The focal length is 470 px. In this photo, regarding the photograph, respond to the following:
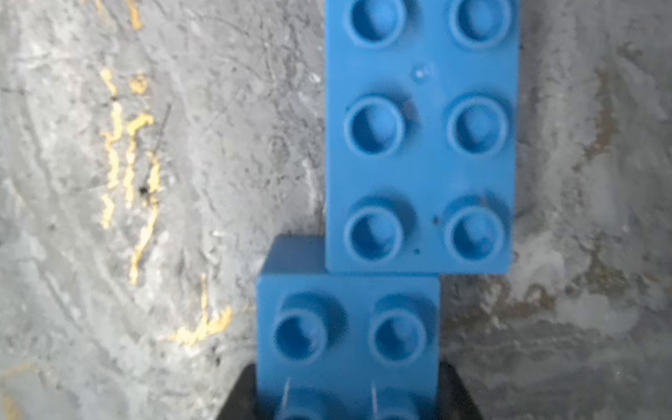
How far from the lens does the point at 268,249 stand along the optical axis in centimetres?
9.9

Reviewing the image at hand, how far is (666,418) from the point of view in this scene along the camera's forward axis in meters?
0.110

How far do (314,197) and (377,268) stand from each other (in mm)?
23

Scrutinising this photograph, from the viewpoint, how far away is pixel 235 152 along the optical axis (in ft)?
0.306

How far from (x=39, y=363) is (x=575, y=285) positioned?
0.111 m

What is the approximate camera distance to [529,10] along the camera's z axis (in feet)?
0.282

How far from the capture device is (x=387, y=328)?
0.083 meters

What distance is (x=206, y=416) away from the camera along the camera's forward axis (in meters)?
0.109

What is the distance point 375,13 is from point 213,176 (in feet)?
0.147

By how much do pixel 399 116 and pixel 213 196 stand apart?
43mm

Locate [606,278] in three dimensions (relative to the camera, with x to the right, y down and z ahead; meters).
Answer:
(0.057, 0.013, 0.101)

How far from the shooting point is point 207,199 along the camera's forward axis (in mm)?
96

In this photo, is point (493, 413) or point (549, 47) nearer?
point (549, 47)

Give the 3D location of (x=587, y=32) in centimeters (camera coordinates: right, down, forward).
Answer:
(5.0, -3.2, 8.7)

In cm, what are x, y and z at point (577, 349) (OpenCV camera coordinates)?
(5.2, 2.7, 10.5)

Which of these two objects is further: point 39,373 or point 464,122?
point 39,373

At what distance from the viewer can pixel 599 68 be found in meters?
0.089

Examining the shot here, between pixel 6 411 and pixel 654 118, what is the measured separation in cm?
14.4

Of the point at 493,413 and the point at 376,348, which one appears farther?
the point at 493,413

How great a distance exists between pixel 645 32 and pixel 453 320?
0.219 feet

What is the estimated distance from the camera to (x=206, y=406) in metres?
0.108
